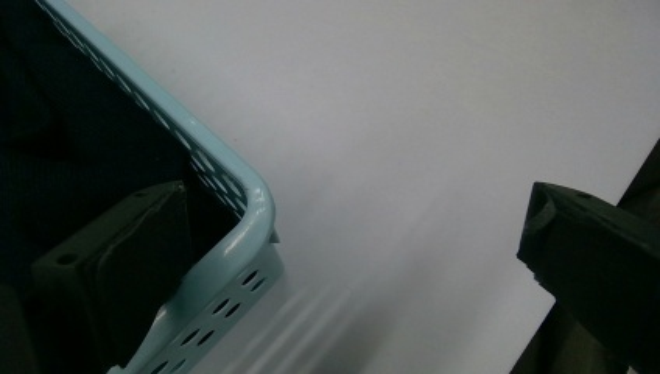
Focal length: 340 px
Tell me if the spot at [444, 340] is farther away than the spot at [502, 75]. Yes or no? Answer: no
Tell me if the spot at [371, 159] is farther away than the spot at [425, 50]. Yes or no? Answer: no
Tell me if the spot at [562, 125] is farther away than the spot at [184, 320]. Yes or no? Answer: yes
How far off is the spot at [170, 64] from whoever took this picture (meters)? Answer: about 0.241 metres
